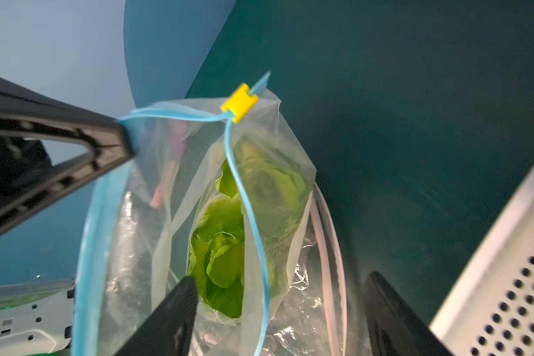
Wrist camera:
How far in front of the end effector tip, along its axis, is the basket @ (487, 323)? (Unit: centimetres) 7.4
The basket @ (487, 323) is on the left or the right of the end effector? right
